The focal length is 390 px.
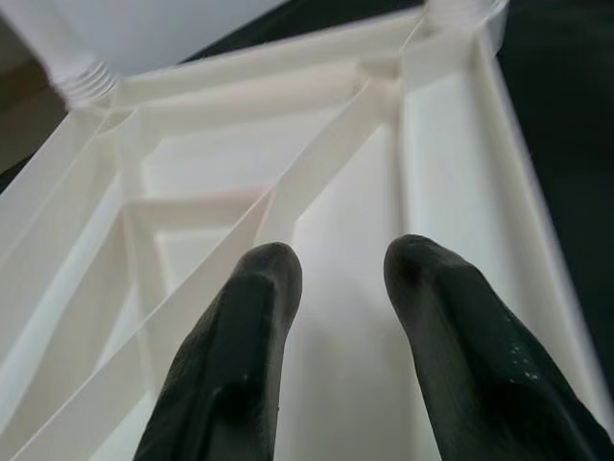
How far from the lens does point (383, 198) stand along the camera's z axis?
0.176m

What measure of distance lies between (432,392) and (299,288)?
0.036 meters

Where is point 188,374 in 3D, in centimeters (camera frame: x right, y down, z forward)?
(-1.8, 2.2, 6.0)

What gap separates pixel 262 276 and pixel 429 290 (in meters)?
0.032

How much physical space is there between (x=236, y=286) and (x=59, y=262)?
0.192m

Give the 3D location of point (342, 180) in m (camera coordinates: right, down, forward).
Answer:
(0.017, -0.025, 0.190)

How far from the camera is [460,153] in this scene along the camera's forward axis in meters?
0.179

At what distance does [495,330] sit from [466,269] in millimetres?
15

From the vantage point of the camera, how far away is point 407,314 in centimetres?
8.8

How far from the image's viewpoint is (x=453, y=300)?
0.067 metres

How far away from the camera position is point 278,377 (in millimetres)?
70

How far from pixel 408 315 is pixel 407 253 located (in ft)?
0.046

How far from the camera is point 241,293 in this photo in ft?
0.230

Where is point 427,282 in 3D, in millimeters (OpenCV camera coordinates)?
(23, 10, 76)

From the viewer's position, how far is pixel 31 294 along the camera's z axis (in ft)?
0.658

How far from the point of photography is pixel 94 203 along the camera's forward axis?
24.1cm

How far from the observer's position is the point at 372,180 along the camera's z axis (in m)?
0.185
